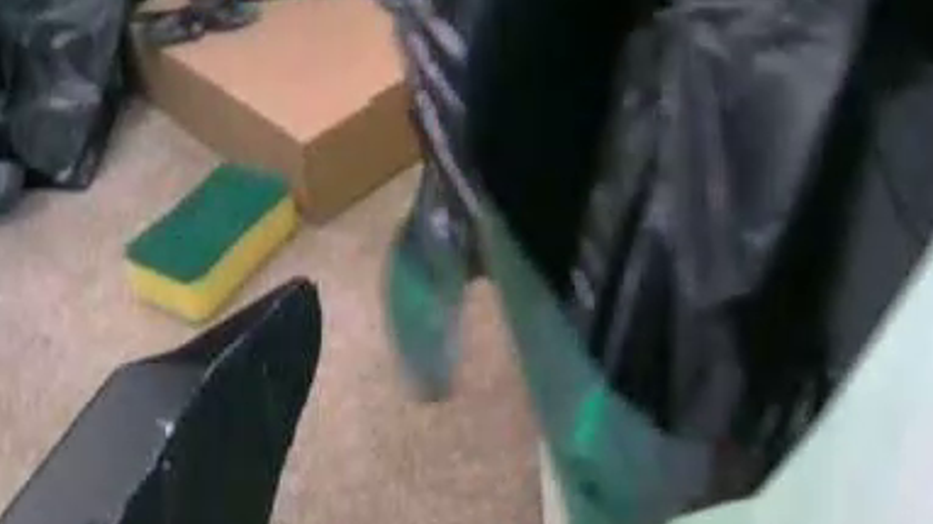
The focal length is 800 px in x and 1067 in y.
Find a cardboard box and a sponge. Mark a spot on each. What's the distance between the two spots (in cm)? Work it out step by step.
Cardboard box: pixel (295, 96), depth ≈ 63.4 cm
Sponge: pixel (193, 259), depth ≈ 54.6 cm
Offset across the image ≈ 10.8 cm
Depth offset = 63.4 − 54.6 = 8.8 cm
Distance = √(offset across the image² + depth offset²) = √(10.8² + 8.8²) = 13.9 cm
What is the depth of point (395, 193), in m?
0.656
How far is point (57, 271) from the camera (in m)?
0.571
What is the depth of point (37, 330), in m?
0.530
